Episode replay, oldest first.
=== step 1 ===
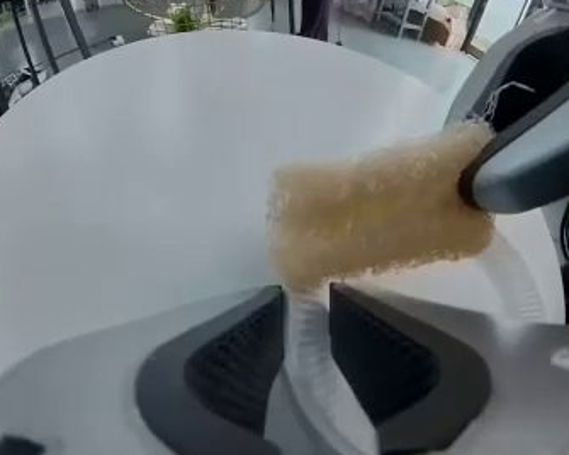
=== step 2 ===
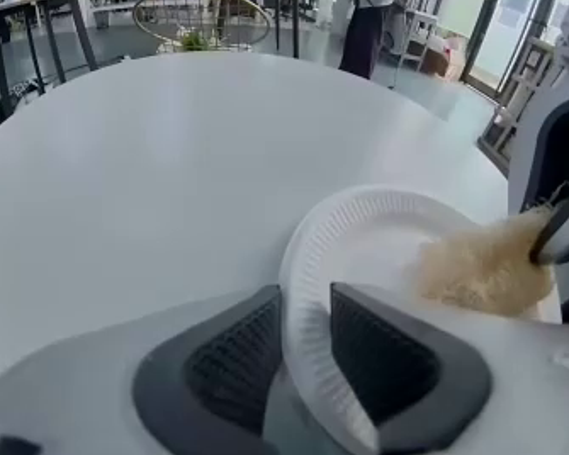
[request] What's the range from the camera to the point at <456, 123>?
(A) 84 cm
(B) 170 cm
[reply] B
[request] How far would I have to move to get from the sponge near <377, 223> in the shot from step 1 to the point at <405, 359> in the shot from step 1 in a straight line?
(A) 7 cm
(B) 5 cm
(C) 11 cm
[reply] B
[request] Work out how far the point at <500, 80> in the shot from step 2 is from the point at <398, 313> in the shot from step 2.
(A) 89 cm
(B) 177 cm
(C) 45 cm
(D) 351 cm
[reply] D
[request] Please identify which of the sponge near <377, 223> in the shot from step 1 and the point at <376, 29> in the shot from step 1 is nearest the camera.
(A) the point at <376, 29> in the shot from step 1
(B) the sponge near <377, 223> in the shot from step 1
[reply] B
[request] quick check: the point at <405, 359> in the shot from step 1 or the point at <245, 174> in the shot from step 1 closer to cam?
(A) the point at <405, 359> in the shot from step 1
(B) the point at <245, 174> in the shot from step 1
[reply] A
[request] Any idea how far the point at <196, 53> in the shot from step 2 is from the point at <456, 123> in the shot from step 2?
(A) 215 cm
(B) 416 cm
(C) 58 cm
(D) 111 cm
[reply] A
